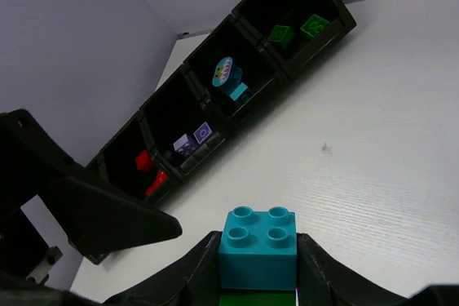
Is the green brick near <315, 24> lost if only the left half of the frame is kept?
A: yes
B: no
A: yes
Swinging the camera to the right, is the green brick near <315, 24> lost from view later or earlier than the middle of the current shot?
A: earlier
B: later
B: later
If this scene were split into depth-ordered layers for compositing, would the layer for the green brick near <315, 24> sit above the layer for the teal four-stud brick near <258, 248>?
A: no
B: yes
A: no
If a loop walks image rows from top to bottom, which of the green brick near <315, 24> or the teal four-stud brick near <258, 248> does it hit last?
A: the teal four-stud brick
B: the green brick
A: the teal four-stud brick
